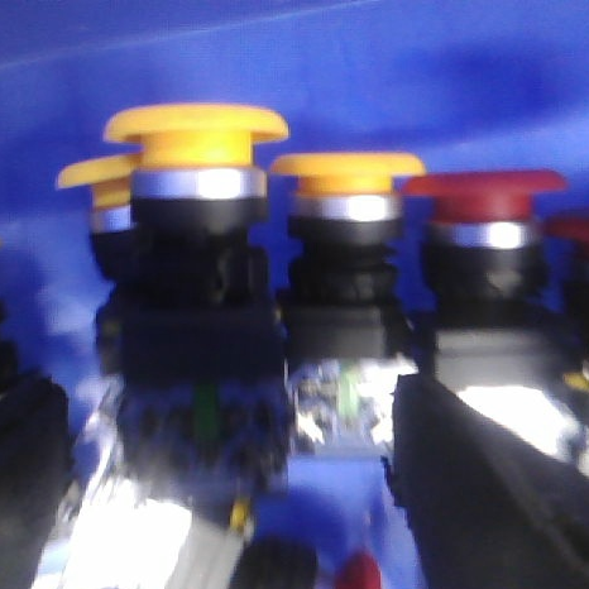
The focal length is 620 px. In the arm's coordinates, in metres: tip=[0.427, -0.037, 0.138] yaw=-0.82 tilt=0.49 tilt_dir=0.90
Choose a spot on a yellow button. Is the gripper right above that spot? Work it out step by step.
Yellow button: at (182, 135)
Where the gripper would land: (220, 450)
Error right in the image ≈ -0.009 m
Error up in the image ≈ 0.063 m
Image right, in the arm's axes = (cos(yaw), sin(yaw)) = (cos(-0.82), sin(-0.82)) = (0.682, -0.731)
Image up, in the arm's axes = (-sin(yaw), cos(yaw)) = (0.731, 0.682)
Move = error right × image right + error up × image up = -0.009 × (0.682, -0.731) + 0.063 × (0.731, 0.682) = (0.040, 0.050) m
New position = tip + move = (0.427, -0.037) + (0.040, 0.050) = (0.467, 0.013) m
Distance to move = √(0.040² + 0.050²) = 0.064 m
Lined up (within 0.02 m)? 0.064 ≥ 0.02, so no
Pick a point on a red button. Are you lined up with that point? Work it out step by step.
Red button: at (485, 196)
Where the gripper would land: (220, 450)
Error right in the image ≈ 0.058 m
Error up in the image ≈ 0.056 m
Image right, in the arm's axes = (cos(yaw), sin(yaw)) = (cos(-0.82), sin(-0.82)) = (0.682, -0.731)
Image up, in the arm's axes = (-sin(yaw), cos(yaw)) = (0.731, 0.682)
Move = error right × image right + error up × image up = 0.058 × (0.682, -0.731) + 0.056 × (0.731, 0.682) = (0.080, -0.004) m
New position = tip + move = (0.427, -0.037) + (0.080, -0.004) = (0.507, -0.041) m
Distance to move = √(0.080² + (-0.004)²) = 0.080 m
Lined up (within 0.02 m)? 0.080 ≥ 0.02, so no
